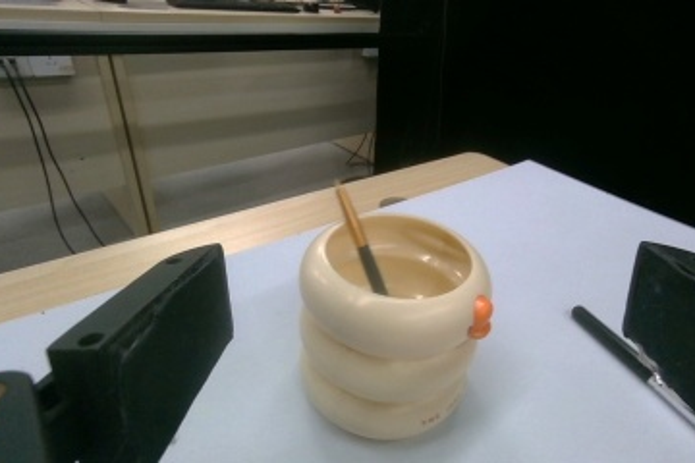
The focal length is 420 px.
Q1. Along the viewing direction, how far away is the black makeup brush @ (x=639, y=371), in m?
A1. 0.288 metres.

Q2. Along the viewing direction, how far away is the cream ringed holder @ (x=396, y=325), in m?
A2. 0.185 metres.

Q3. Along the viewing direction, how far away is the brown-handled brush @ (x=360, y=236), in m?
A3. 0.233 metres.

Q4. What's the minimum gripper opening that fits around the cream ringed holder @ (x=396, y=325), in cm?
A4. 9.6 centimetres.

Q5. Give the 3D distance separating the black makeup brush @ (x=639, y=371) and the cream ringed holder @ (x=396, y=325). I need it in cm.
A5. 20.8 centimetres.

